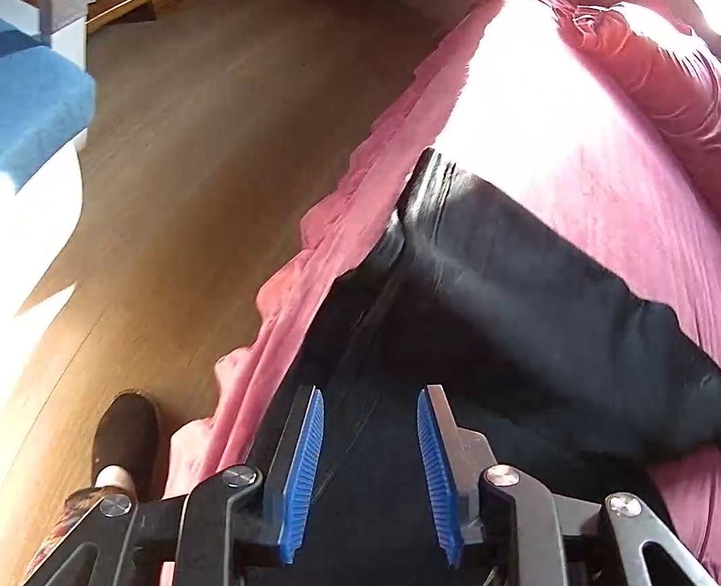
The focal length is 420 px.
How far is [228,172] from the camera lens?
0.808 meters

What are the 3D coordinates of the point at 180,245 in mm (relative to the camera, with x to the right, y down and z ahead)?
(-334, -87, 714)

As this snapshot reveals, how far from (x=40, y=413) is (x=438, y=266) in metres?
0.657

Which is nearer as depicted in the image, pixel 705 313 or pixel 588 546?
pixel 588 546

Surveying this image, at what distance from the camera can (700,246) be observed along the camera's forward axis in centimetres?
67.1

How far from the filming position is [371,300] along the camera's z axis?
0.253 metres

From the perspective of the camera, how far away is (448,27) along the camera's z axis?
126.6 centimetres

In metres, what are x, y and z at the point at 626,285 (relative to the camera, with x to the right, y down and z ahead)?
(0.288, -0.007, 0.383)

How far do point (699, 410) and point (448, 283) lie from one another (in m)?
0.363

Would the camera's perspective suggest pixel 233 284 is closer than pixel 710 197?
Yes

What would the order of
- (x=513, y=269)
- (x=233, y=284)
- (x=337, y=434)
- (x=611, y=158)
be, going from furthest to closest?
(x=233, y=284) > (x=611, y=158) > (x=513, y=269) > (x=337, y=434)

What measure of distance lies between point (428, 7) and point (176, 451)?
1529 millimetres

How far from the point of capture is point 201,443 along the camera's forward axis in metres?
0.388

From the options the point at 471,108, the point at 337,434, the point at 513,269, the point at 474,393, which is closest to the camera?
the point at 337,434

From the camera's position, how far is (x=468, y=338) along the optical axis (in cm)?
26.1

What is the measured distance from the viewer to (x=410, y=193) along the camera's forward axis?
0.316 metres

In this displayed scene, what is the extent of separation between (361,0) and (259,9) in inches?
17.78

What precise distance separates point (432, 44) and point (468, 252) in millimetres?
1339

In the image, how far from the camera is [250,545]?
6.5 centimetres

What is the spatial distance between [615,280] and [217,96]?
2.953ft

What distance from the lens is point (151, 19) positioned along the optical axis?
33.25 inches

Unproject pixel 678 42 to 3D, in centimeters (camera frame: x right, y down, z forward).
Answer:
(87.6, -68.6, 73.1)

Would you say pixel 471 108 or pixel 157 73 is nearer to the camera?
pixel 471 108
